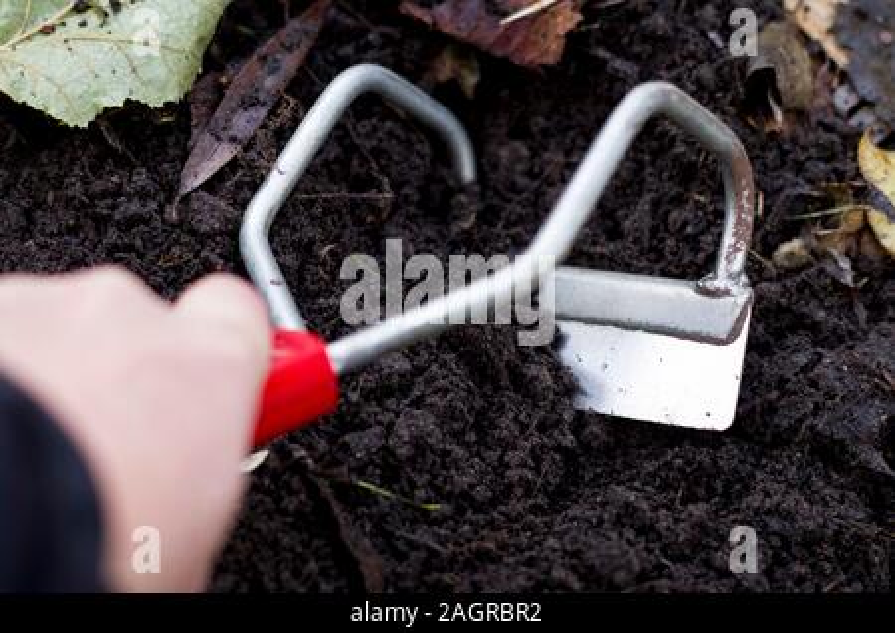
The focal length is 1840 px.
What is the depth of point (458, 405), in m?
0.652
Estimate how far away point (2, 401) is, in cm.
47.5
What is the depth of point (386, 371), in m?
0.654
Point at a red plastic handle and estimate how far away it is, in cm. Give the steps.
Location: (295, 387)
Opposite edges: (267, 442), (315, 337)
Size in pixels = √((315 − 267)² + (442 − 337)²) = 115 px
Real size ≈ 3.5 cm
Depth = focal length × real size ÷ size in pixels = 1840 × 3.5 ÷ 115 = 56.0 cm
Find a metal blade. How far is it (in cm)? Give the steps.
Location: (653, 375)
Opposite edges: (559, 357), (738, 391)
Size in pixels = √((738 − 559)² + (391 − 357)²) = 182 px
Real size ≈ 6.7 cm
Depth = focal length × real size ÷ size in pixels = 1840 × 6.7 ÷ 182 = 67.7 cm
